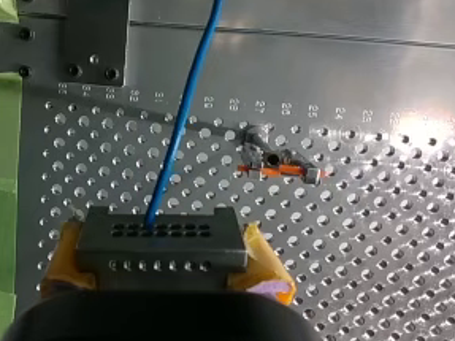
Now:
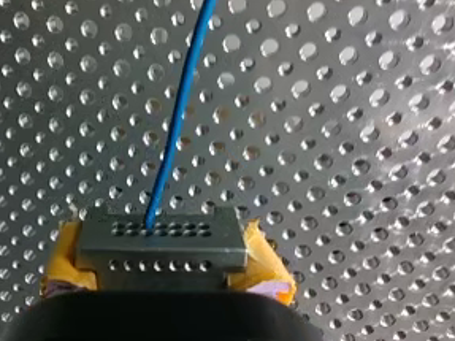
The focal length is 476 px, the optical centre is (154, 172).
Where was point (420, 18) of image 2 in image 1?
[323, 291]
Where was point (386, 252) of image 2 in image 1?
out of view
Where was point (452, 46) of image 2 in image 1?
[344, 307]
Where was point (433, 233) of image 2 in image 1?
out of view
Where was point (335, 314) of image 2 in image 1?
out of view
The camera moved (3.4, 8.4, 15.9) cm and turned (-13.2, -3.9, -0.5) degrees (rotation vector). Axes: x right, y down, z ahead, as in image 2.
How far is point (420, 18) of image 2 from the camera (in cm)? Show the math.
In image 1: (323, 291)
Lens distortion: small
Without the rotation = (323, 291) rotated by (13.2, 3.9, 0.5) degrees = (354, 182)
Parallax in y = 182 - 18 = 164 px
Pixels from centre = 182 - 172 = 10 px
Depth = (focal length * move down - pixels from centre * move ahead) / parallax = (476 * 8.4 - 10 * 15.9) / 164 = (3998.4 - 159) / 164 = 3839.4 / 164 = 23.4 cm
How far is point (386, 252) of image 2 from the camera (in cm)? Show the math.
In image 1: out of view, so can't triangulate
Estimated depth ≈ 28.6 cm
